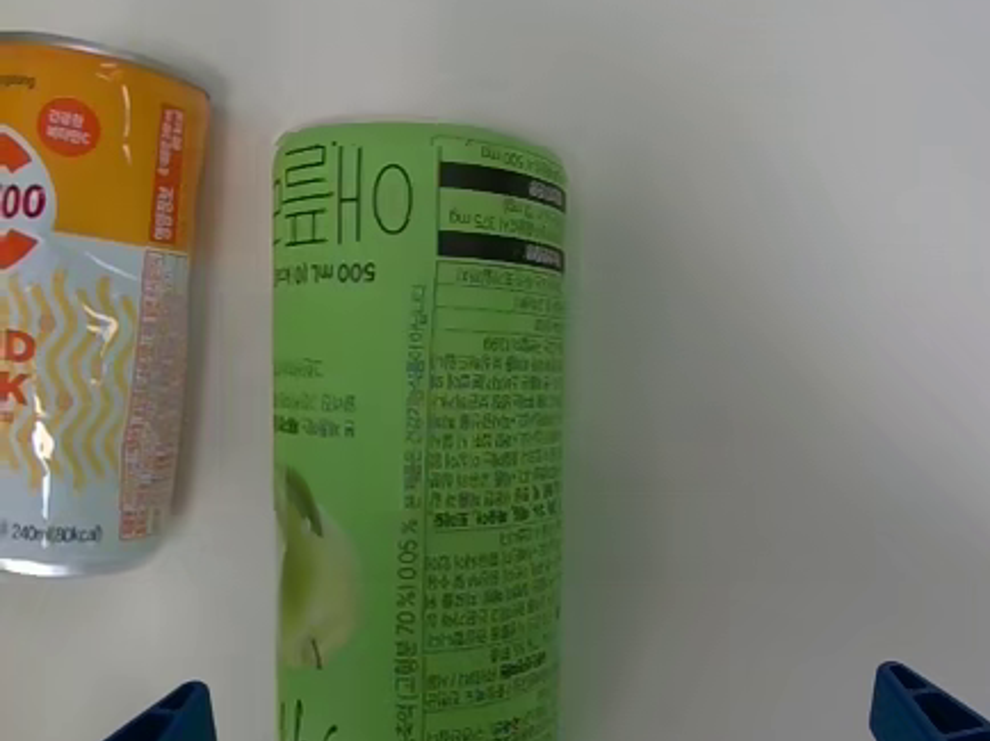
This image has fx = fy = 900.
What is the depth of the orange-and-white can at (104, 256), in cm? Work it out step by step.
Real size ≈ 12.8 cm
Opposite edges: (104, 51), (104, 568)
Apparent size = 568 - 51 = 517 px
Depth = focal length * real size / apparent size = 900 * 12.8 / 517 = 22.3 cm
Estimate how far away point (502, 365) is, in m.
0.176
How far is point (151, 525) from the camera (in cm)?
24.2
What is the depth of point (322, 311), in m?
0.172
